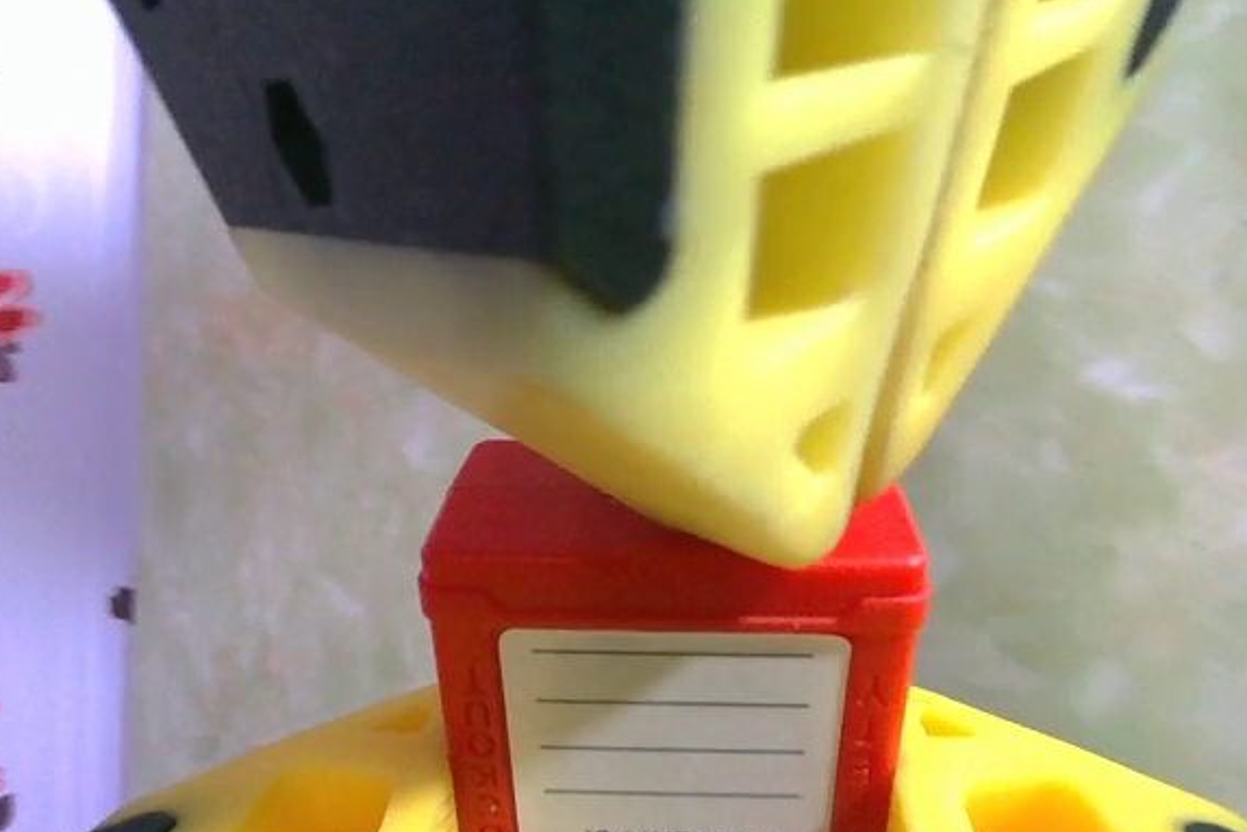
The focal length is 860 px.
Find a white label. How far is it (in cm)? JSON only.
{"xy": [674, 754], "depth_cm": 6.7}
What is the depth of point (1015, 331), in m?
0.230
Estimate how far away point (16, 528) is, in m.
0.554
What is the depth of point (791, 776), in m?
0.070
